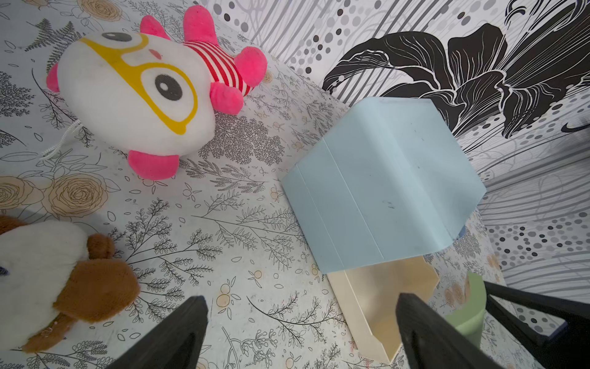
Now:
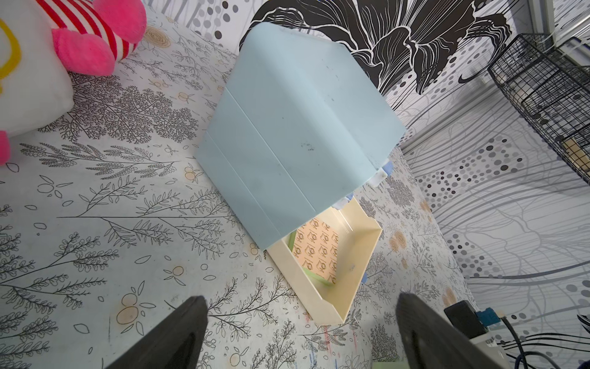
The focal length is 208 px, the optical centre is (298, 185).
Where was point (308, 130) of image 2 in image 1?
[393, 191]
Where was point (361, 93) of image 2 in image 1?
[444, 154]
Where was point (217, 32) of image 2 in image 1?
[307, 68]
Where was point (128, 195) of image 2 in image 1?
[232, 205]
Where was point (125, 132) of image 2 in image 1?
[235, 154]
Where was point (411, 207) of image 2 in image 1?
[476, 259]
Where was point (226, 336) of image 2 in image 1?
[285, 340]
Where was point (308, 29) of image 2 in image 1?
[391, 69]
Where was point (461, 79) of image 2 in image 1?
[565, 128]
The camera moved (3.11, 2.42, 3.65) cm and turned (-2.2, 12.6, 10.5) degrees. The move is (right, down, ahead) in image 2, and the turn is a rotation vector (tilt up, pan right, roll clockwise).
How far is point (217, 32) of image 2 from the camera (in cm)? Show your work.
Match in image 1: (307, 68)
Lens distortion: small, but non-square pixels can throw off triangulation
Depth by eye ≈ 38.2 cm
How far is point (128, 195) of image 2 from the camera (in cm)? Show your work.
Match in image 1: (232, 205)
Lens distortion: small
With the camera's turn undone = (232, 205) rotated by (2.2, -12.6, -10.5) degrees = (182, 216)
Shift in x = 182 - 128 = 54 px
Pixels from centre = 182 - 298 = -116 px
Depth = (focal length × move right - pixels from centre × move ahead) / shift = (208 × 3.11 - (-116) × 3.65) / 54 = (646.88 - (-423.4)) / 54 = 1070.28 / 54 = 19.8 cm
